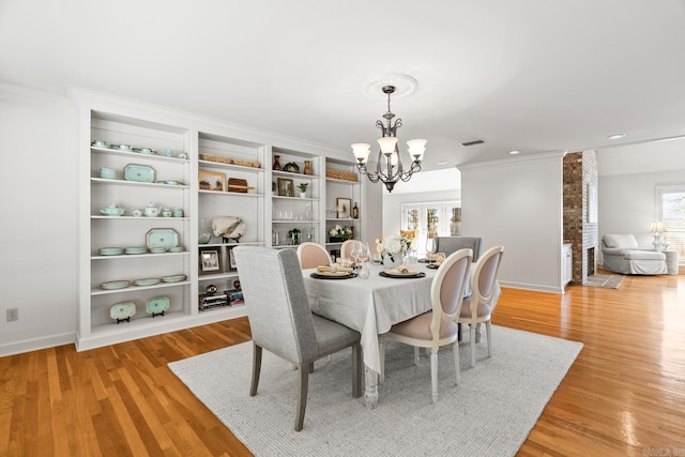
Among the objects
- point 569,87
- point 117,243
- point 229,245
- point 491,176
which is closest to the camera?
point 569,87

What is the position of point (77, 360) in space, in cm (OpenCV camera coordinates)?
(-221, 110, 280)

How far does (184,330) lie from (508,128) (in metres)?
4.43

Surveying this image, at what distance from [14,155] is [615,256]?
10.3 metres

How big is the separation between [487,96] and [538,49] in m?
0.81

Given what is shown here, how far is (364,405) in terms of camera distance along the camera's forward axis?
2.09 meters

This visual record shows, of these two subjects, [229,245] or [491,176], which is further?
[491,176]

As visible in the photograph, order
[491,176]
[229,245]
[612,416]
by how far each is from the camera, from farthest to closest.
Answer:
[491,176], [229,245], [612,416]

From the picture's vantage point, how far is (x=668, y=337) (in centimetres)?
332

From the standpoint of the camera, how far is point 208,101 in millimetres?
3232

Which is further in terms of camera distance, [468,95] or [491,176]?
[491,176]

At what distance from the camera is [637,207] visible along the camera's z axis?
834cm

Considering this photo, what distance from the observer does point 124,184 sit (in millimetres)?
3490

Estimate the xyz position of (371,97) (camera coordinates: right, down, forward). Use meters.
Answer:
(0.27, -1.20, 3.08)

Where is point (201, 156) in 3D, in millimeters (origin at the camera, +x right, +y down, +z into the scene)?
(-1652, -842, 3930)

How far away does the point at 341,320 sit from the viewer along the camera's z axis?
2.19 metres

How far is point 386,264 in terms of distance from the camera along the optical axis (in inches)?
112

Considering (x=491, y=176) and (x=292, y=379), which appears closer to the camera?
(x=292, y=379)

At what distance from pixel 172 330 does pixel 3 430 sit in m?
1.72

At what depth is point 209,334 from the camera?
11.4ft

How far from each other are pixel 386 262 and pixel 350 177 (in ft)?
9.60

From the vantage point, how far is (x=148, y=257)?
3639 millimetres

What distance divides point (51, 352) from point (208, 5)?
3.17 m
